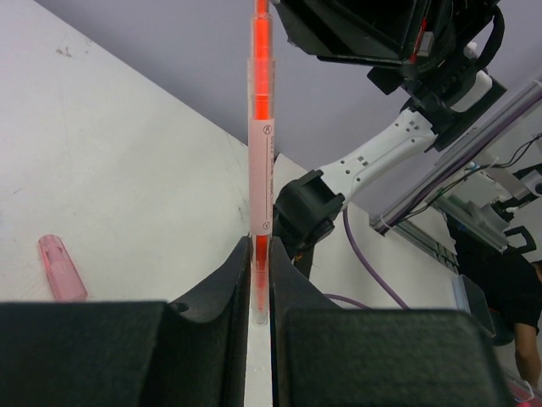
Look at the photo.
the surface at <312, 215>–the surface at <189, 356> distance - 39.5 cm
depth of the surface at <225, 302> - 8.1 cm
depth of the surface at <50, 295> - 32.5 cm
farther item, the surface at <93, 116> vs the surface at <189, 356> - the surface at <93, 116>
Distance (the surface at <139, 77>, the surface at <299, 189>) - 45.1 cm
